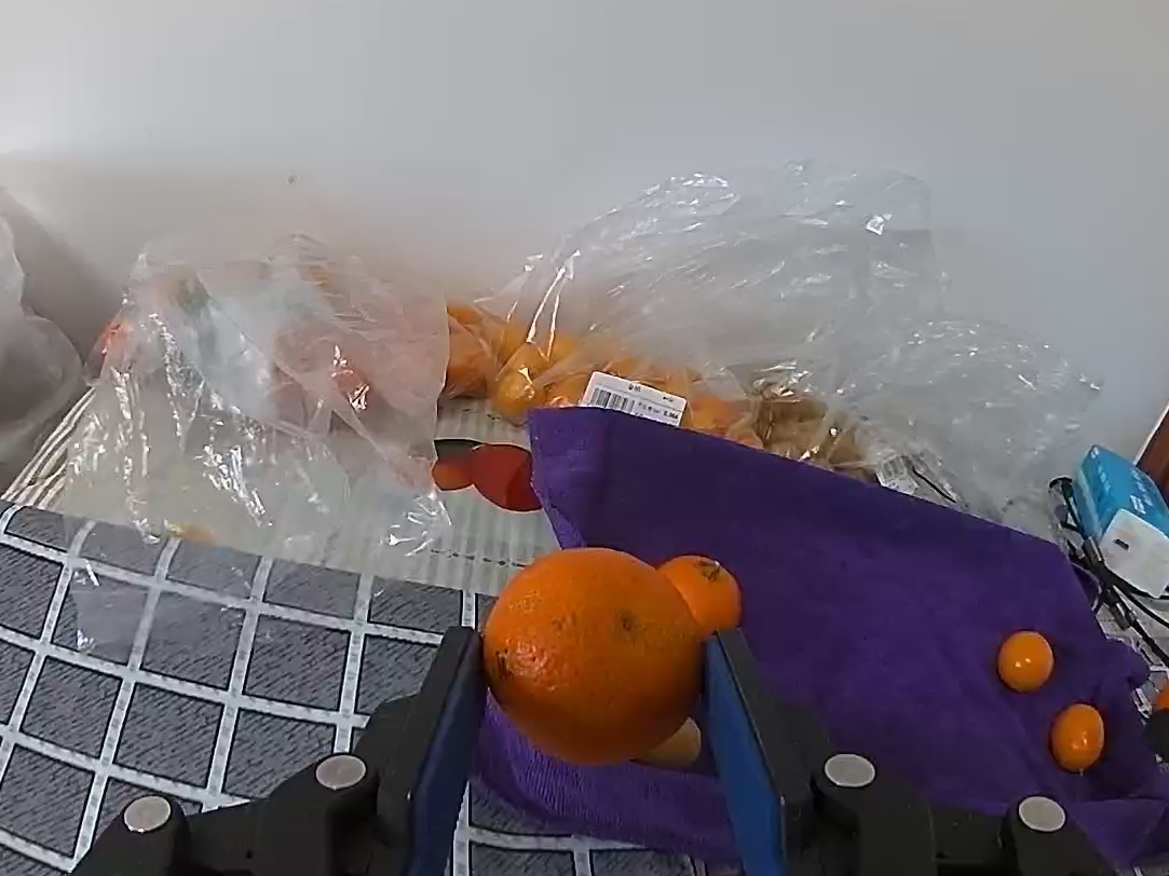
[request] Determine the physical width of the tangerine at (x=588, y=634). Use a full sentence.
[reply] The estimated width of the tangerine at (x=588, y=634) is 3.7 cm.
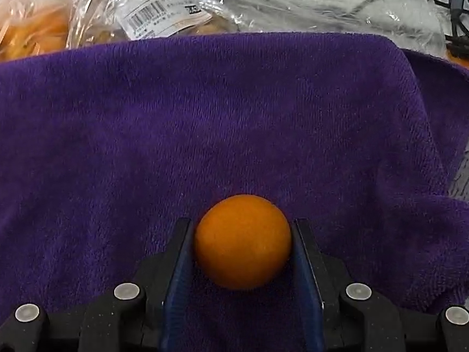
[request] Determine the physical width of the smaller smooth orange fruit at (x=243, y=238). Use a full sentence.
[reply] The estimated width of the smaller smooth orange fruit at (x=243, y=238) is 3.2 cm.
